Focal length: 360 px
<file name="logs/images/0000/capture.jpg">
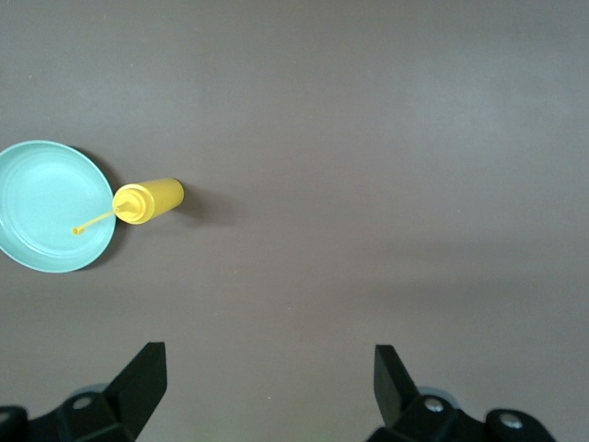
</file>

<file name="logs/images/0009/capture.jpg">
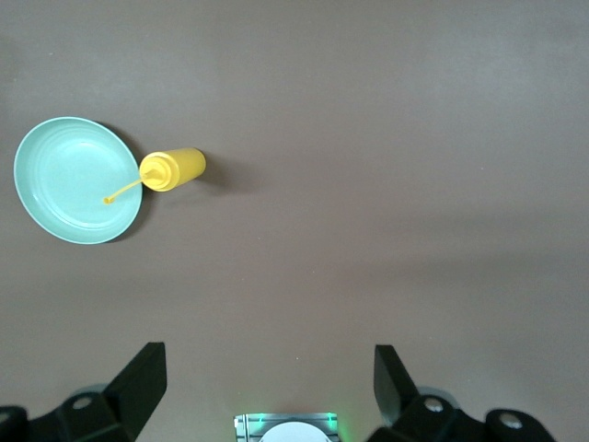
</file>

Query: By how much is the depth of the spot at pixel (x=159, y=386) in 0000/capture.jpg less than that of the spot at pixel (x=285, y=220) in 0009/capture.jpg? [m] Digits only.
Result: 0.438
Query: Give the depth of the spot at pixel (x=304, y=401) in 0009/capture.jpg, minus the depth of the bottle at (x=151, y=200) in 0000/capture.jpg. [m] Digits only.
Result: 0.245
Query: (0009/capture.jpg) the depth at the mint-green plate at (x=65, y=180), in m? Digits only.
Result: 0.567
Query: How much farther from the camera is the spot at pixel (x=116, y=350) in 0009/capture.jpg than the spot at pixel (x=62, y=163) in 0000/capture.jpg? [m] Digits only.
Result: 0.116
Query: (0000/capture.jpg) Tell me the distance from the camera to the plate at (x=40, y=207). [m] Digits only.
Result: 0.546
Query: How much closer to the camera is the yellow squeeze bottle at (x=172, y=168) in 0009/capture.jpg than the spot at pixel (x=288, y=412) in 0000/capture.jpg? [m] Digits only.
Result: 0.199
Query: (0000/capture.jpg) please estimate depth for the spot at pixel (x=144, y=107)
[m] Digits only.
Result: 0.527
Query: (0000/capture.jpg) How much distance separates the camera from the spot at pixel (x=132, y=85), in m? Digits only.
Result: 0.521
